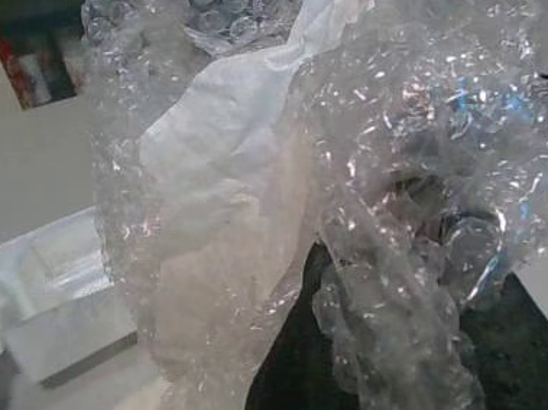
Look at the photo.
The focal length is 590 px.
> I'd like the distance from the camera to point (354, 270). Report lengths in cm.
Seen from the camera, point (354, 270) lies at a depth of 6.7 centimetres.
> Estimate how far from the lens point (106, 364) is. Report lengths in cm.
In camera coordinates, point (106, 364) has a depth of 25.5 centimetres.
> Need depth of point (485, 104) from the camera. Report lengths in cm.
Seen from the camera, point (485, 104) lies at a depth of 7.6 centimetres.
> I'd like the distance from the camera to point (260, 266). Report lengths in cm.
From the lens, point (260, 266) is about 11.9 centimetres away.
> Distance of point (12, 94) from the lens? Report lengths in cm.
The distance from the camera to point (12, 94) is 105.6 centimetres.
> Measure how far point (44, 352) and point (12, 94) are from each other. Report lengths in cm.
The real-world distance between point (44, 352) and point (12, 94) is approximately 90.6 centimetres.
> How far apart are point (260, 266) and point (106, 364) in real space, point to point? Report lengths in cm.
Point (260, 266) and point (106, 364) are 16.1 centimetres apart.
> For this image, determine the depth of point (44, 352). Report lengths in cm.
The depth of point (44, 352) is 25.4 centimetres.
